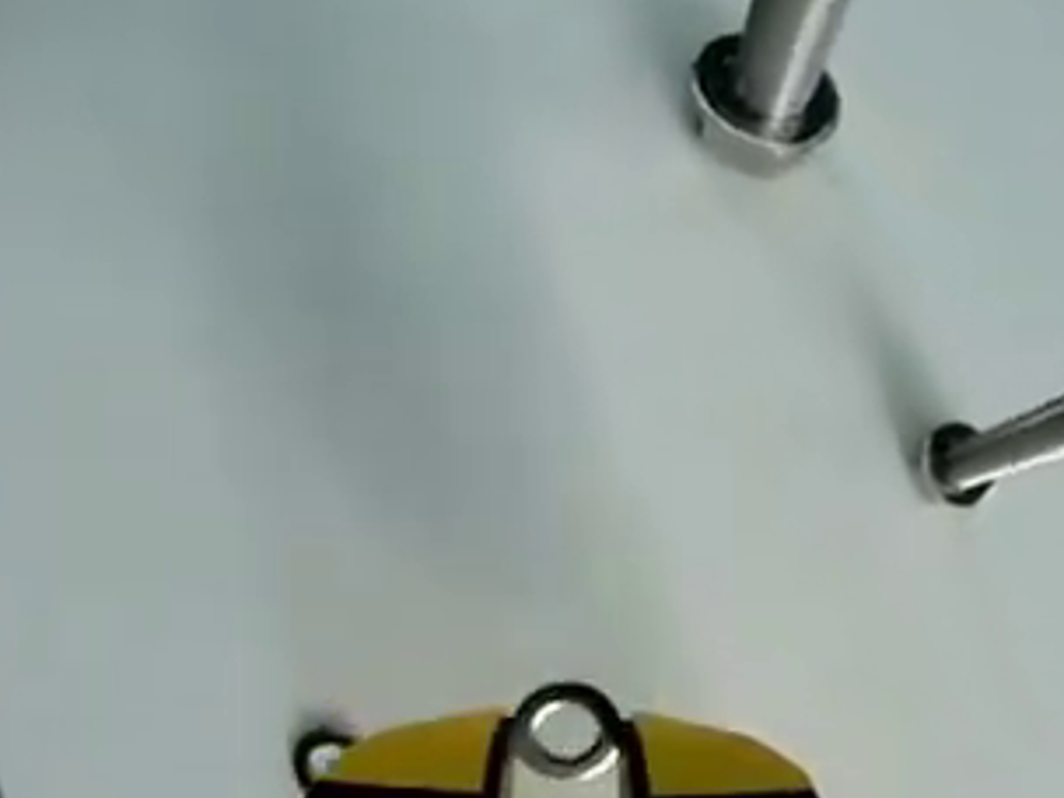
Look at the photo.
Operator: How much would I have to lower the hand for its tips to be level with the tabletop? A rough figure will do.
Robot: 16 mm
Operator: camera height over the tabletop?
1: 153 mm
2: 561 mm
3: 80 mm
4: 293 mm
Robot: 1
